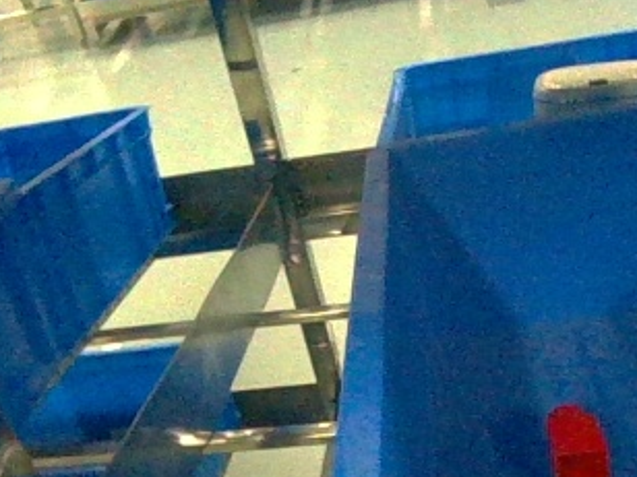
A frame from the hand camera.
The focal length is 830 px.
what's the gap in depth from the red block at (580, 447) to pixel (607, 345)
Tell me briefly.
Pixel (607, 345) is more remote from the camera than the red block at (580, 447) by 14.7cm.
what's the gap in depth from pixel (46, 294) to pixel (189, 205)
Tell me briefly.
Pixel (189, 205) is more remote from the camera than pixel (46, 294) by 36.3cm.
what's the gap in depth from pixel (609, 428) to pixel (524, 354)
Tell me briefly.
Pixel (524, 354) is more remote from the camera than pixel (609, 428) by 9.6cm.
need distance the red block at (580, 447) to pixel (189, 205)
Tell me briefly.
The direct distance between the red block at (580, 447) and pixel (189, 205) works out to 75.4cm.
